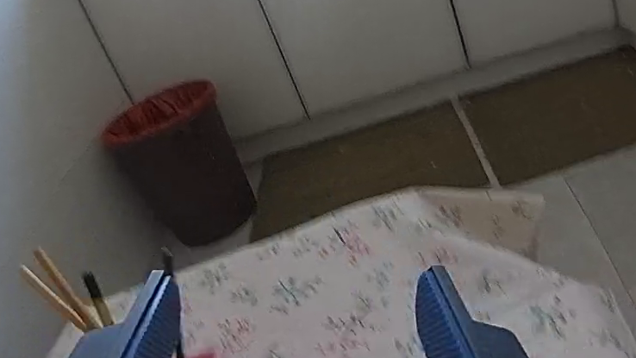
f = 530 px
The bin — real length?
It's about 366 millimetres long.

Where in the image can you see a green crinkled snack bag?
No green crinkled snack bag in view, so I can't say.

